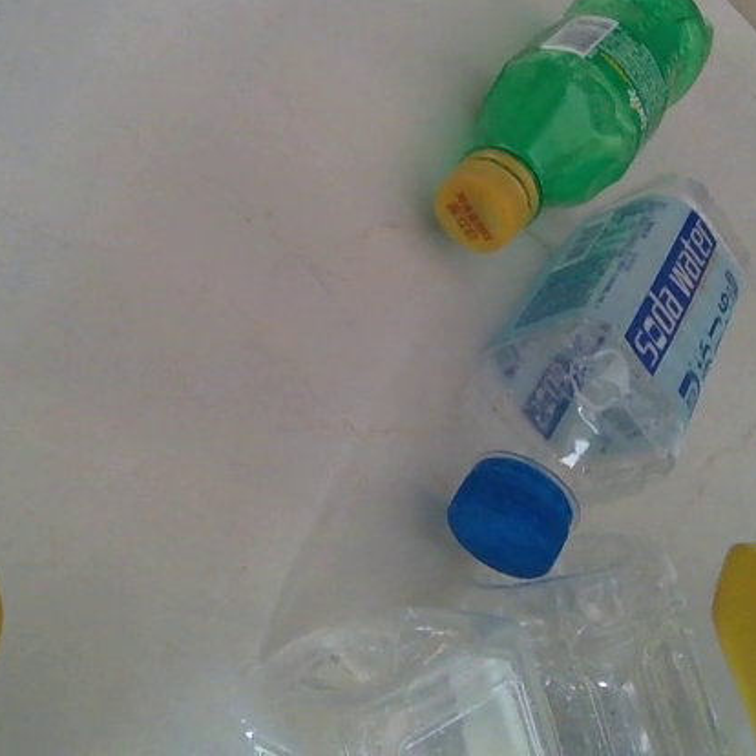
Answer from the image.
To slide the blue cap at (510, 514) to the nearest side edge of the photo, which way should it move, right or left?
Right
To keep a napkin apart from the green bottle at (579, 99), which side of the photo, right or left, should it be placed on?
Left
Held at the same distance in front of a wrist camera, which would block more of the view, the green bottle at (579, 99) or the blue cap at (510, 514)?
The green bottle
